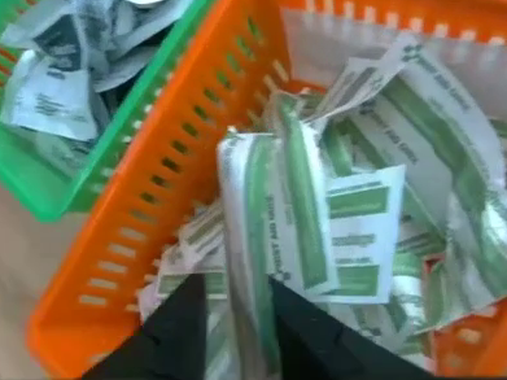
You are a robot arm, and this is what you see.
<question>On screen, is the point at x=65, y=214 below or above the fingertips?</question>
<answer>above</answer>
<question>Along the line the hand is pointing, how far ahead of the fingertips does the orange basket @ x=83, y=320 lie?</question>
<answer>3.2 centimeters</answer>
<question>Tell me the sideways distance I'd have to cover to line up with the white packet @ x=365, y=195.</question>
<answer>right by 2.8 centimeters</answer>
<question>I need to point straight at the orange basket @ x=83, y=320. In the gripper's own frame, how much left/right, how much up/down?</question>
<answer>left by 5.0 centimeters, down by 3.2 centimeters</answer>
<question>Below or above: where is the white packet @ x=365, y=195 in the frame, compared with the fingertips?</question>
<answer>above</answer>
